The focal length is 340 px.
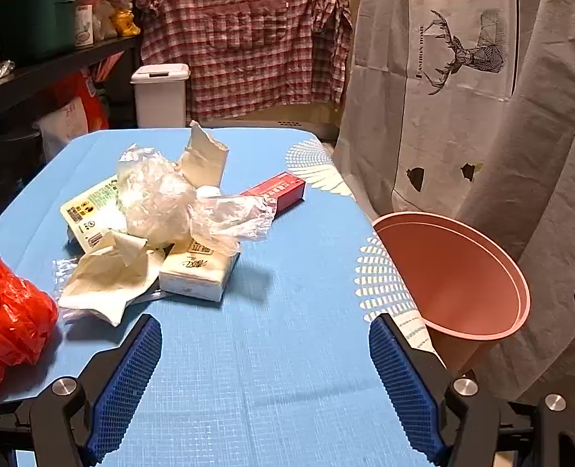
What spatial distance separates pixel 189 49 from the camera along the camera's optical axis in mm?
1119

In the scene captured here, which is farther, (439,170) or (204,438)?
(439,170)

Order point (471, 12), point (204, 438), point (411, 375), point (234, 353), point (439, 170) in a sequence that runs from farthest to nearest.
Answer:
point (439, 170) > point (471, 12) > point (234, 353) > point (204, 438) > point (411, 375)

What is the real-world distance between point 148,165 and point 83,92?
2.292 ft

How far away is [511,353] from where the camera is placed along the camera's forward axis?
17.78 inches

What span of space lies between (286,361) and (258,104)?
4.030 feet

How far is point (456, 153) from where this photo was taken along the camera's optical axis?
0.625 metres

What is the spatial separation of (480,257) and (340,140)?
888mm

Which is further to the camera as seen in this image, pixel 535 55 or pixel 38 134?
pixel 38 134

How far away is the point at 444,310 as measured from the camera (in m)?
0.535

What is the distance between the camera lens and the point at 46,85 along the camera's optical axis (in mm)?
445

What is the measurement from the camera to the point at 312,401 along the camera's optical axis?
8.31 inches

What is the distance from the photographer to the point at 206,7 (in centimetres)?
103.8

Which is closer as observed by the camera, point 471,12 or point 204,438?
point 204,438

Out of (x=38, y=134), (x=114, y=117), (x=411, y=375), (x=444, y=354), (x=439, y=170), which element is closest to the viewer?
(x=411, y=375)

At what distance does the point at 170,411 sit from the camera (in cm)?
19.0

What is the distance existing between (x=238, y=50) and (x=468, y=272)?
1114mm

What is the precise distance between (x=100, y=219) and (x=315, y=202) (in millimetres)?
252

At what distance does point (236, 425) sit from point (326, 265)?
7.12 inches

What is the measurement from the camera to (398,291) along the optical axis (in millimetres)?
301

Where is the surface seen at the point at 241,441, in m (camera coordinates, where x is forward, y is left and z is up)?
(0.181, 0.027, -0.128)

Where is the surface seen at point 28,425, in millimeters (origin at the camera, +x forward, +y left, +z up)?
(54, 60, -46)

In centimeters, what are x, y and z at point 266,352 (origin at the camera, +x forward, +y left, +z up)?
(24.1, 1.5, -8.7)
